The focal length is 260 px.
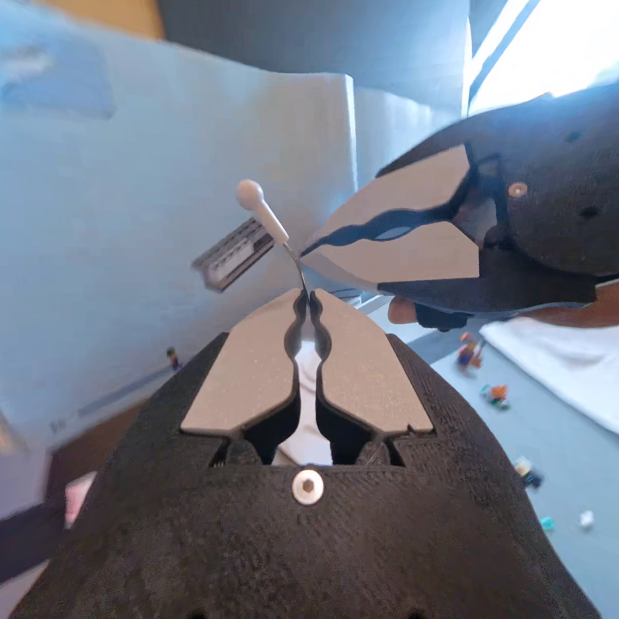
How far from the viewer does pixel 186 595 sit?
0.04m

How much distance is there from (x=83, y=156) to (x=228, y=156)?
49 mm

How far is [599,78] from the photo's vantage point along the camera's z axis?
44.6cm

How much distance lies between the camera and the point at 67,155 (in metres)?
0.08

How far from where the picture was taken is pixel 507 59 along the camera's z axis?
0.44 meters

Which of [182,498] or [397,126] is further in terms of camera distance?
[397,126]

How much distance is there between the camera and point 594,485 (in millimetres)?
248

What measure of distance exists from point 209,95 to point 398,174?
88mm

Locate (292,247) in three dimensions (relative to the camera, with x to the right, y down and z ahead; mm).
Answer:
(-10, -35, 147)

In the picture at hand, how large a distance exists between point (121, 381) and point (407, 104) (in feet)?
0.83

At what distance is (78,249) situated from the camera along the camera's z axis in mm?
88

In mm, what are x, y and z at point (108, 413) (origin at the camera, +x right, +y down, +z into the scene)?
(-82, 43, 106)

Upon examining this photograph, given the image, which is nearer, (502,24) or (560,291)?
(560,291)

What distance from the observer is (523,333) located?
1.381 feet

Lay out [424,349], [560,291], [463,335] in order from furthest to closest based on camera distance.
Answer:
[463,335], [424,349], [560,291]

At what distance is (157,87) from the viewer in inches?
3.54

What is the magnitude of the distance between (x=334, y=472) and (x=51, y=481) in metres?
0.31

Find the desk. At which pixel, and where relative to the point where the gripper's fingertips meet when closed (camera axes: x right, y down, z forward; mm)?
(552, 462), offset (247, 164, 119)
